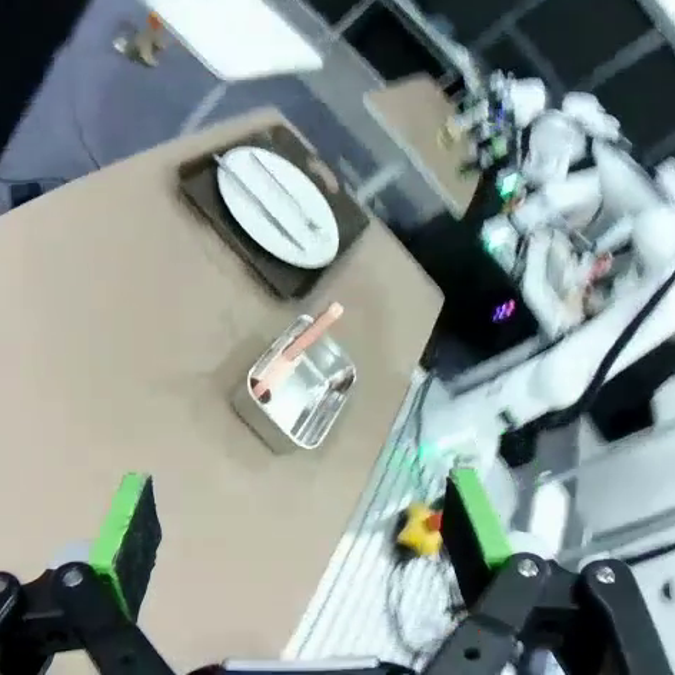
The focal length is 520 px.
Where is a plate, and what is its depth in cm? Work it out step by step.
Pixel: (271, 196)
Opposite edges: (225, 153), (333, 260)
Span in pixels = √((333 − 225)² + (260 − 153)²) = 152 px
Real span ≈ 26.3 cm
Distance = focal length × real span ÷ span in pixels = 520 × 26.3 ÷ 152 = 90.0 cm
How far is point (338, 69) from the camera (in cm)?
390.2
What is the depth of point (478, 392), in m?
1.053
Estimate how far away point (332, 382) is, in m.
0.763
